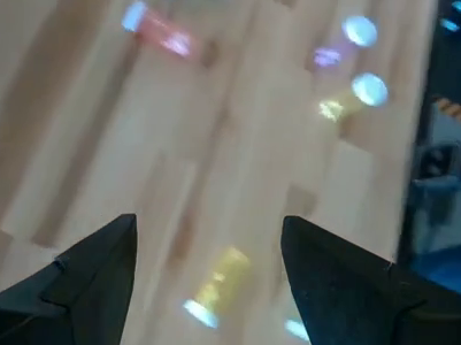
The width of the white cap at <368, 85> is 3 cm.
